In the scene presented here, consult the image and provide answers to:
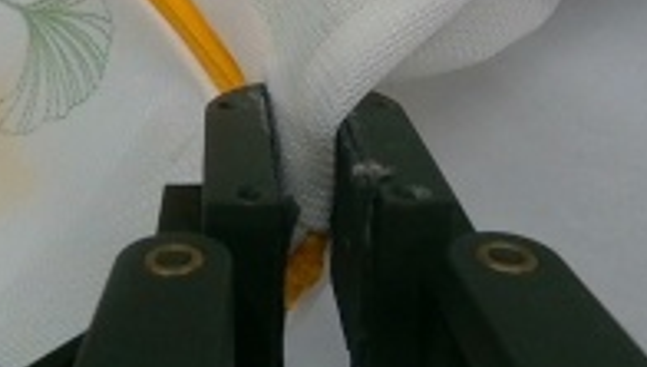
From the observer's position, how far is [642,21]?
150 millimetres

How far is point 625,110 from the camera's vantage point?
146 millimetres

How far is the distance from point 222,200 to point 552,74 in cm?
9.5

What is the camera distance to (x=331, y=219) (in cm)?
9.9

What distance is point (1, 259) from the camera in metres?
0.163

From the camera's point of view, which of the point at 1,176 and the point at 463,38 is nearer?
the point at 463,38

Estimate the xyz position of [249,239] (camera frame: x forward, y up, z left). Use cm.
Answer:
(7.9, -0.6, 0.8)

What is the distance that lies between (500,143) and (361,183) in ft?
0.236

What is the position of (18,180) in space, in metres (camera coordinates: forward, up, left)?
(0.167, 0.001, 0.074)

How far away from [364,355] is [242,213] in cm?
2.2

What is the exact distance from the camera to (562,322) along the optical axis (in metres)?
0.066

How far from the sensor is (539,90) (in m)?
0.149

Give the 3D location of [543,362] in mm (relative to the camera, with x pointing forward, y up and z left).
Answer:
(61, -14, -17)

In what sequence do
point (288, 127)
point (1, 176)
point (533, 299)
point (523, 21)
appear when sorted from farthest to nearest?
point (1, 176)
point (523, 21)
point (288, 127)
point (533, 299)

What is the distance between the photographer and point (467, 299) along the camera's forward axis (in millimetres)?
69

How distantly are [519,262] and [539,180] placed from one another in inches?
2.95

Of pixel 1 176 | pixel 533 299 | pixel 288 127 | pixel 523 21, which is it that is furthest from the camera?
pixel 1 176

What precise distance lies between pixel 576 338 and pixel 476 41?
75 millimetres

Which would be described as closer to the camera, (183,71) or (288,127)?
(288,127)

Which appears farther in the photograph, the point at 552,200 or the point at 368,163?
the point at 552,200

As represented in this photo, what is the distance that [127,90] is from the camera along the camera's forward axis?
0.547 ft

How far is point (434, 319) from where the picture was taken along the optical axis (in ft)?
0.261

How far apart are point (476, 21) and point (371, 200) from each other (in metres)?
0.056
